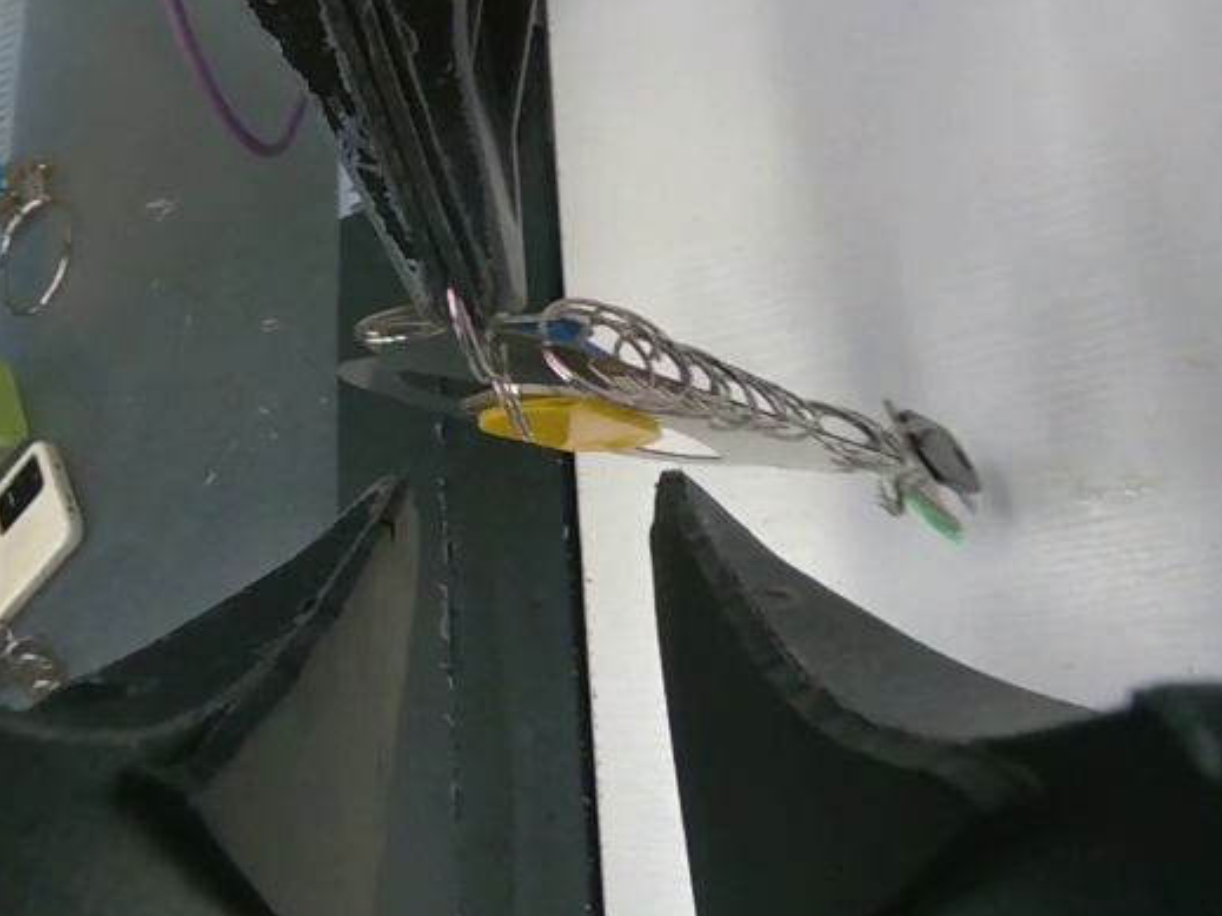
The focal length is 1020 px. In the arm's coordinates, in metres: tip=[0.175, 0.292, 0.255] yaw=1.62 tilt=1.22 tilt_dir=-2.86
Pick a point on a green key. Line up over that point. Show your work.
Green key: pixel (933, 507)
Where the gripper would land: (919, 593)
Offset right in the image: about 0.010 m
Offset up in the image: about 0.027 m
Image right, in the arm's axes = (cos(yaw), sin(yaw)) = (cos(1.62), sin(1.62)) = (-0.049, 0.999)
Image up, in the arm's axes = (-sin(yaw), cos(yaw)) = (-0.999, -0.049)
Move = offset right * image right + offset up * image up = 0.010 * (-0.049, 0.999) + 0.027 * (-0.999, -0.049) = (-0.027, 0.009) m
Target = tip + move = (0.175, 0.292) + (-0.027, 0.009) = (0.148, 0.301) m
Length of the move = sqrt((-0.027)^2 + 0.009^2) = 0.028 m
Lined up before moving (within 0.02 m)? 0.028 >= 0.02, so no
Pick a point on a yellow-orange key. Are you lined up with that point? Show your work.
Yellow-orange key: pixel (556, 425)
Where the gripper would land: (919, 593)
Offset right in the image: about -0.012 m
Offset up in the image: about 0.018 m
Image right, in the arm's axes = (cos(yaw), sin(yaw)) = (cos(1.62), sin(1.62)) = (-0.049, 0.999)
Image up, in the arm's axes = (-sin(yaw), cos(yaw)) = (-0.999, -0.049)
Move = offset right * image right + offset up * image up = -0.012 * (-0.049, 0.999) + 0.018 * (-0.999, -0.049) = (-0.017, -0.013) m
Target = tip + move = (0.175, 0.292) + (-0.017, -0.013) = (0.158, 0.279) m
Length of the move = sqrt((-0.017)^2 + (-0.013)^2) = 0.021 m
Lined up (within 0.02 m)? 0.021 >= 0.02, so no
